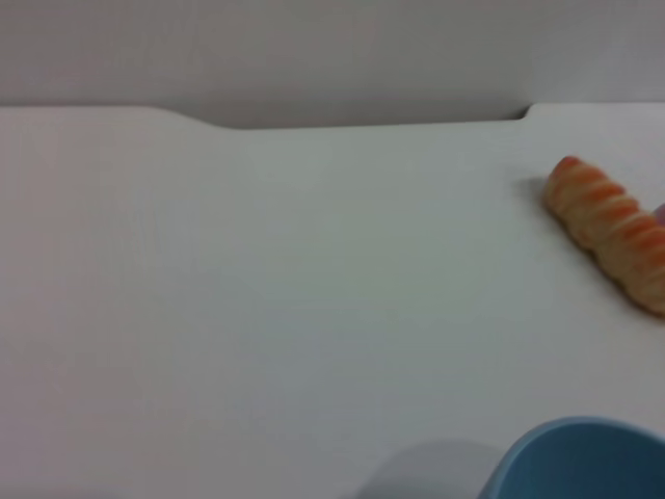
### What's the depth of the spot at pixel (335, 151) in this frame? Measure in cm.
I'd estimate 43.8 cm.

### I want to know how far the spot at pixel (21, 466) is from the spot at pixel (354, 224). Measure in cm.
22.8 cm or so.

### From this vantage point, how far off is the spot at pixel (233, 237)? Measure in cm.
It's 34.1 cm away.

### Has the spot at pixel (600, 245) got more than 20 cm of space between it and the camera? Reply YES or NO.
YES.

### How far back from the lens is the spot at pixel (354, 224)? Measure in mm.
390 mm from the camera.

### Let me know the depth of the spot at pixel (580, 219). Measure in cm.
Around 46.2 cm.

